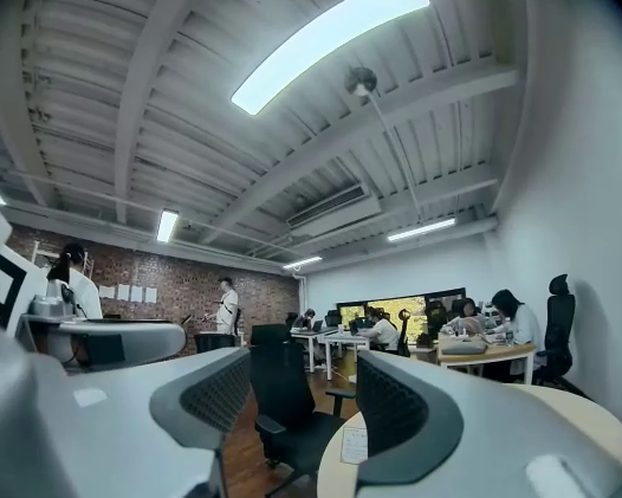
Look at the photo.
**Question:** Tell me the distance from the camera to the chair near <282, 407>.
(a) 0.48 metres
(b) 1.62 metres
(c) 0.26 metres
(d) 0.88 metres
**Answer:** d

**Question:** Compare the point at <383, 247> with the point at <295, 213>: which one is closer to the camera?
(a) the point at <295, 213>
(b) the point at <383, 247>
**Answer:** a

**Question:** Which is the closer of the two, the point at <222, 272> or the point at <322, 243>?
(a) the point at <222, 272>
(b) the point at <322, 243>
**Answer:** a

